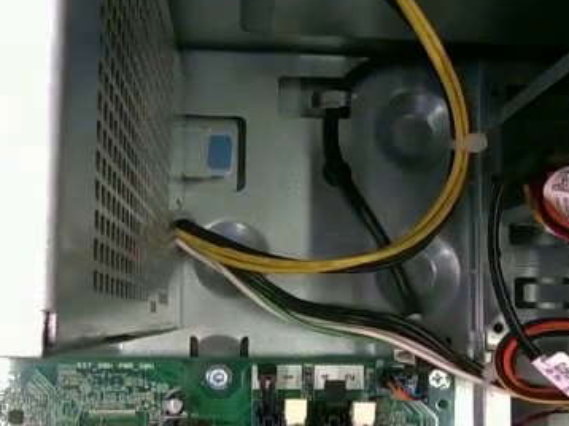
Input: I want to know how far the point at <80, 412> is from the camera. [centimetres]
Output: 19.8
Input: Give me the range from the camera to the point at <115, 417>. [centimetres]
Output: 19.8
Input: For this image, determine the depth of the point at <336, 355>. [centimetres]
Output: 21.2
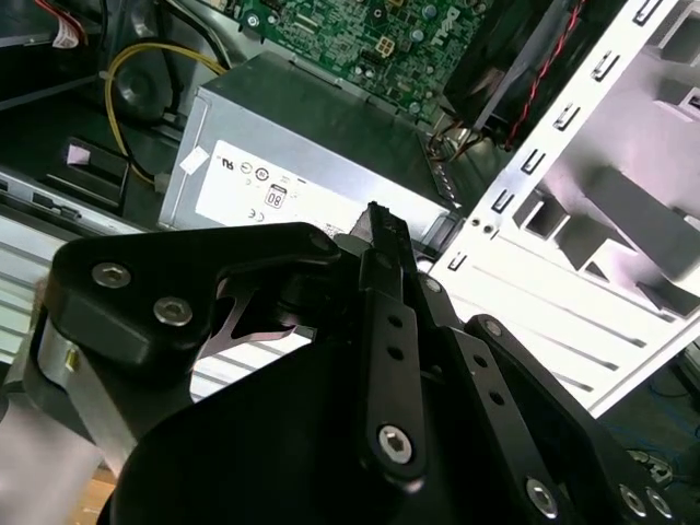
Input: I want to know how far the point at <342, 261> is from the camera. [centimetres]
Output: 11.9
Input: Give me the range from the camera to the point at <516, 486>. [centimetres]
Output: 6.3
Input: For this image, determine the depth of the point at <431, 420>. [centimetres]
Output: 8.1
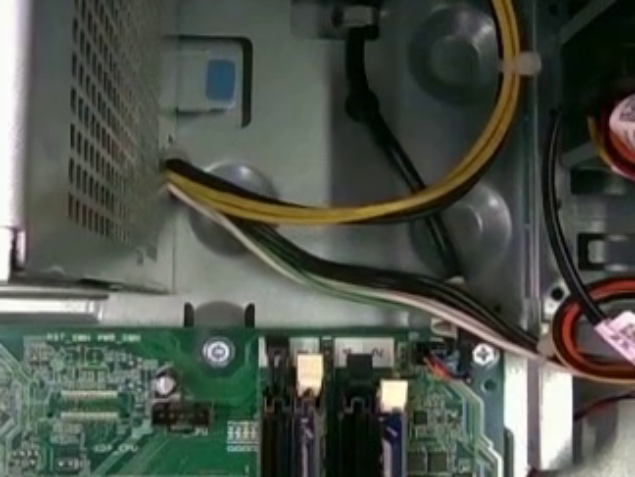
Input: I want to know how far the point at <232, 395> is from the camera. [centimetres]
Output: 21.0
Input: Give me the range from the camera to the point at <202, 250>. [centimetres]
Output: 22.1
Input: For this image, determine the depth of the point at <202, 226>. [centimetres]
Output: 22.2
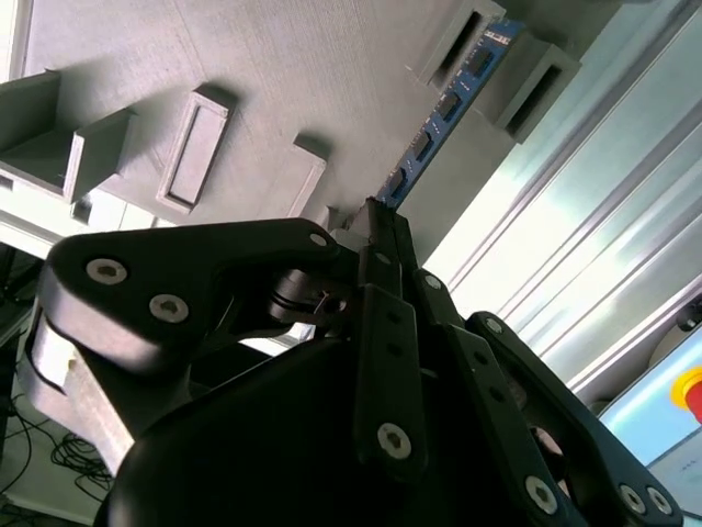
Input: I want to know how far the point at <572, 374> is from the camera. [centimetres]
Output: 28.0
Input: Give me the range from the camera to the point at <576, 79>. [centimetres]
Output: 18.9
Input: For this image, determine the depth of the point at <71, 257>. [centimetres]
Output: 7.2
